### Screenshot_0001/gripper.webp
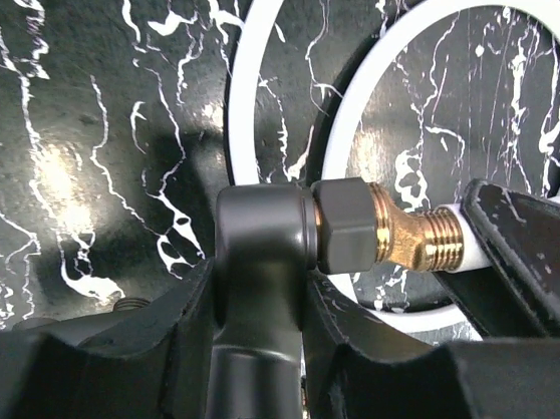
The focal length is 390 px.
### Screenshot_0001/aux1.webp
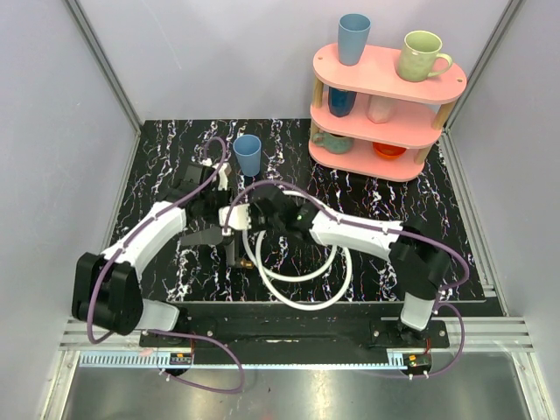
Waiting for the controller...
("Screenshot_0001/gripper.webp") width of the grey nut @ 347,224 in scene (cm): 1.5
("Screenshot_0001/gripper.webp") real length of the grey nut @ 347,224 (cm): 2.7
